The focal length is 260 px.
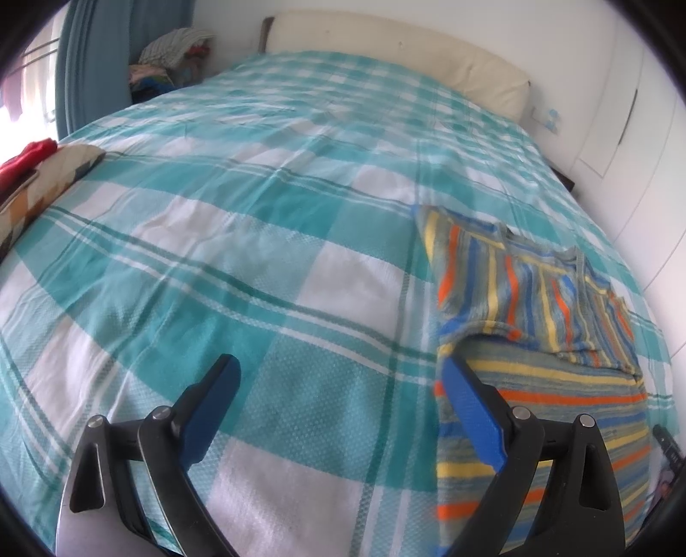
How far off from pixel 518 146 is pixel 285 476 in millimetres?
1357

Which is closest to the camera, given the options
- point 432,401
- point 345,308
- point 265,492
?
point 265,492

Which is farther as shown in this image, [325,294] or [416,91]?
[416,91]

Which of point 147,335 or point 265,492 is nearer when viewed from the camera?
point 265,492

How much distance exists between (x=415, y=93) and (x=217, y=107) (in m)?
0.925

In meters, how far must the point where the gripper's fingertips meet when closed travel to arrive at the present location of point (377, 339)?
0.043

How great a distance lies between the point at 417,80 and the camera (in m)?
1.009

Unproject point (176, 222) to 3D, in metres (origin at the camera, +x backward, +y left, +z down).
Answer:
(-0.204, 0.148, -0.055)

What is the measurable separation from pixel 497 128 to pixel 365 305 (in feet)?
4.455

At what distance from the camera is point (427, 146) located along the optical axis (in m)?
0.479

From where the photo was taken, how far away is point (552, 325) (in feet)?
0.636

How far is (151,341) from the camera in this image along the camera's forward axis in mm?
131

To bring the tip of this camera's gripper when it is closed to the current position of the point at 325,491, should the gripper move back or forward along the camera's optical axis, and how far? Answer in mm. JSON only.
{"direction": "back", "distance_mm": 31}

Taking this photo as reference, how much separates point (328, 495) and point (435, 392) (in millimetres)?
87

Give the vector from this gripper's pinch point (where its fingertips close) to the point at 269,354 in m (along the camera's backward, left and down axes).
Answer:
(-0.014, 0.040, 0.007)

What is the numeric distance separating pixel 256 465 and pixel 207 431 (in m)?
0.048

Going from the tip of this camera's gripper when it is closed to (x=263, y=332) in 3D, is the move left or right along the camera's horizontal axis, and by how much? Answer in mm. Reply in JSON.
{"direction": "left", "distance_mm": 46}

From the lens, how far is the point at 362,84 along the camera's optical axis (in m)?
0.971

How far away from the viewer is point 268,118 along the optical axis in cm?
44.6

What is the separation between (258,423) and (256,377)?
0.027 metres

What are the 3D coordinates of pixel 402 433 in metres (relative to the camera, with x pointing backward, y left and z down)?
(-0.128, -0.036, 0.085)

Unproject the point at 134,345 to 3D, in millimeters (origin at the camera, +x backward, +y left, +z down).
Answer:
(-126, 128, 40)

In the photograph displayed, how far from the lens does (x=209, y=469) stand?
0.094 m

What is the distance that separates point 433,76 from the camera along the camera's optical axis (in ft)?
3.443

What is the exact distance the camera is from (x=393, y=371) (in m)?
0.154

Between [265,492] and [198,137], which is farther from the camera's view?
[198,137]

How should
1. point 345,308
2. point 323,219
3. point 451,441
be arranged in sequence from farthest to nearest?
point 323,219, point 345,308, point 451,441
